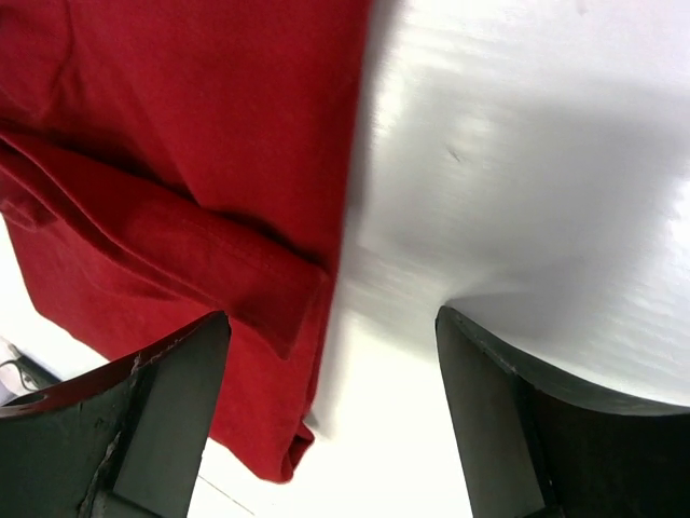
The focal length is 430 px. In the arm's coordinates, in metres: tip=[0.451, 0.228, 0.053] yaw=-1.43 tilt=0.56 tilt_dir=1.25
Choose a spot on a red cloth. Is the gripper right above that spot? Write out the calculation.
Red cloth: at (176, 132)
Spot straight below the gripper: (358, 285)
Error right in the picture: about -0.064 m
Error up in the picture: about 0.054 m
Picture right, in the arm's axes = (cos(yaw), sin(yaw)) = (cos(-1.43), sin(-1.43)) = (0.140, -0.990)
Picture up, in the arm's axes = (-sin(yaw), cos(yaw)) = (0.990, 0.140)
Move = error right * picture right + error up * picture up = -0.064 * (0.140, -0.990) + 0.054 * (0.990, 0.140) = (0.044, 0.071) m
New position = tip + move = (0.451, 0.228) + (0.044, 0.071) = (0.495, 0.299) m
Distance to move = sqrt(0.044^2 + 0.071^2) = 0.084 m
Lined up (within 0.02 m)? 0.084 >= 0.02, so no
